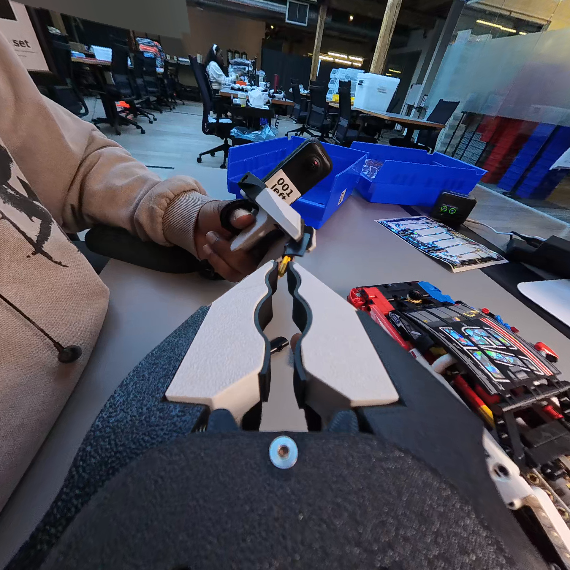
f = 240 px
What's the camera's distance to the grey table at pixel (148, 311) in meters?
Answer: About 0.256 meters
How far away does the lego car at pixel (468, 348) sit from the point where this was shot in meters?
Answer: About 0.176 meters
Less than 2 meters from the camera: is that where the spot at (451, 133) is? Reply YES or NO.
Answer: NO
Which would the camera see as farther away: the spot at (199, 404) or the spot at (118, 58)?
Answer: The spot at (118, 58)
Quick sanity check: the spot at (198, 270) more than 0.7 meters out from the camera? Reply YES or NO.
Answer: NO
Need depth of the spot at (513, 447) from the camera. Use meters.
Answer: About 0.142 meters
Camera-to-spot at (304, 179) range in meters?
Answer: About 0.281 meters
